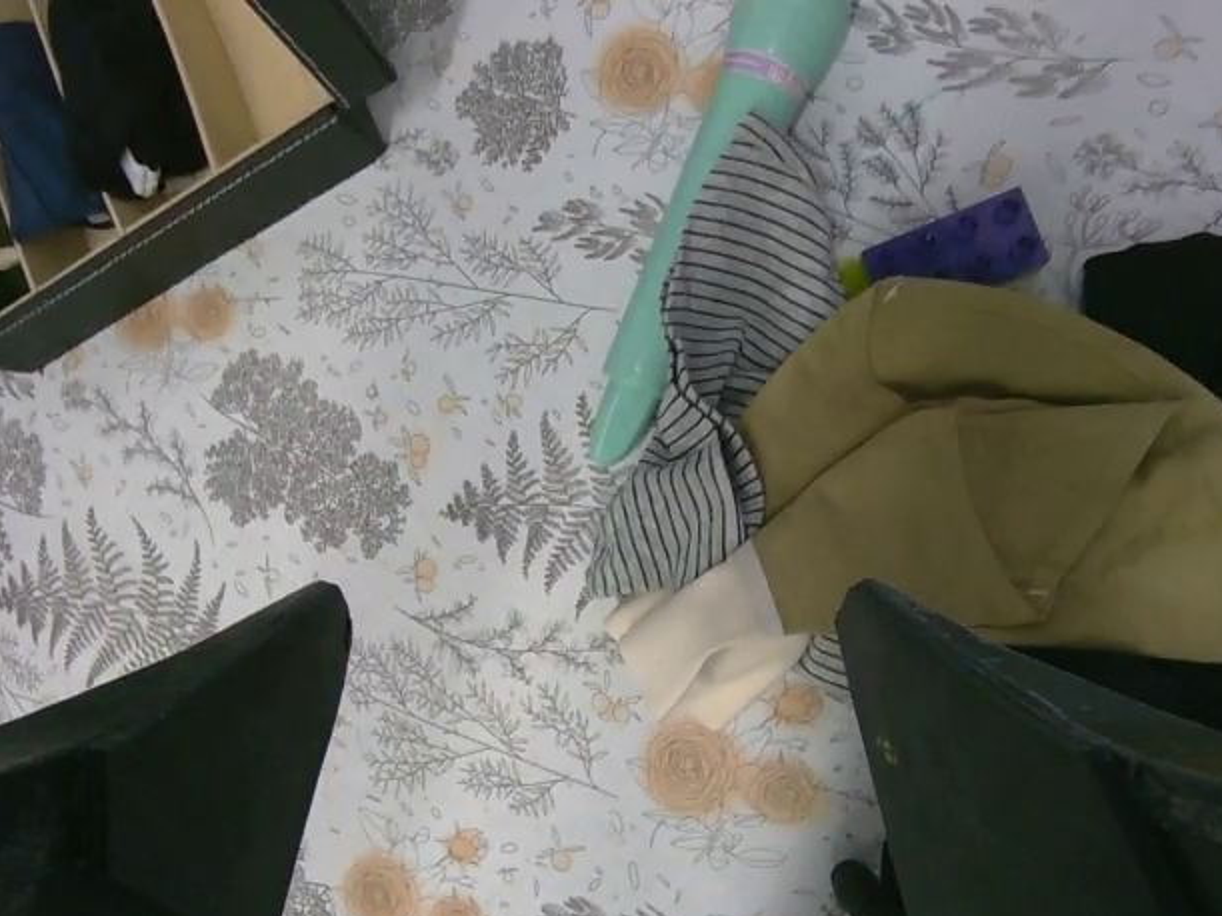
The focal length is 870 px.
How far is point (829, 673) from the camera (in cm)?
35.2
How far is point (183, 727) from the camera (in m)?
0.091
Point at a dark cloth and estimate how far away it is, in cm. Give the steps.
Pixel: (127, 101)
Endpoints: (66, 107), (177, 74)
Size in the image = √((177 − 66)² + (107 − 74)²) = 116 px
Real size ≈ 5.6 cm
Distance = focal length × real size ÷ size in the image = 870 × 5.6 ÷ 116 = 42.0 cm
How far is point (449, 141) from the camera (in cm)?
41.6
